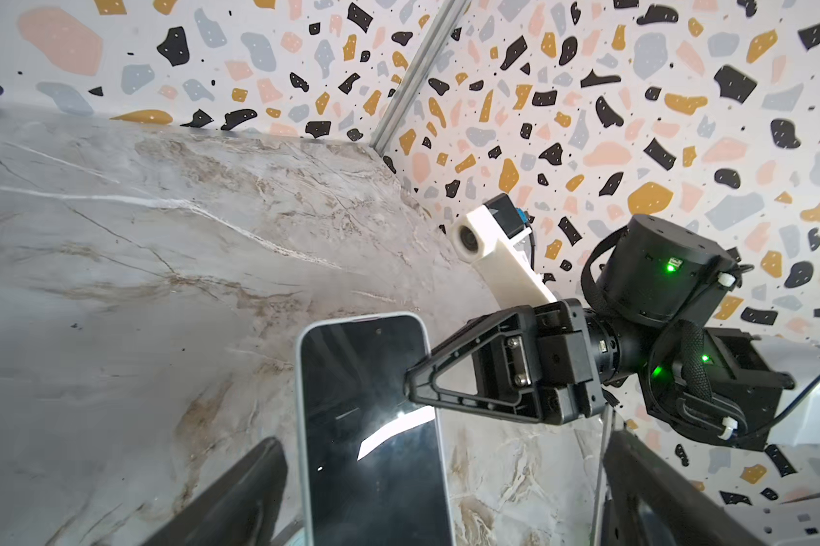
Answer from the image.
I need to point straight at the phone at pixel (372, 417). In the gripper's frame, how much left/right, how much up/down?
Left 0.036 meters, down 0.052 meters
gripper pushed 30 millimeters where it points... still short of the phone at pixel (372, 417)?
Yes
